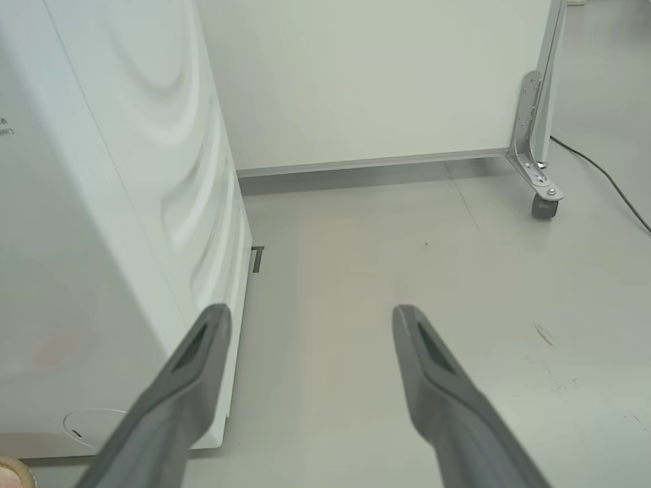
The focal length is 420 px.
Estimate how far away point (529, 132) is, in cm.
83.1
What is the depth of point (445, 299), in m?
0.655
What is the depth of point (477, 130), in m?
0.830
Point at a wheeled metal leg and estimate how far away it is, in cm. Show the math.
Pixel: (549, 193)
Endpoints: (520, 93), (542, 218)
Span in the image = sqrt((542 - 520)^2 + (218 - 93)^2) = 127 px
True span ≈ 24.7 cm
Distance = focal length * true span / span in the image = 420 * 24.7 / 127 = 81.7 cm
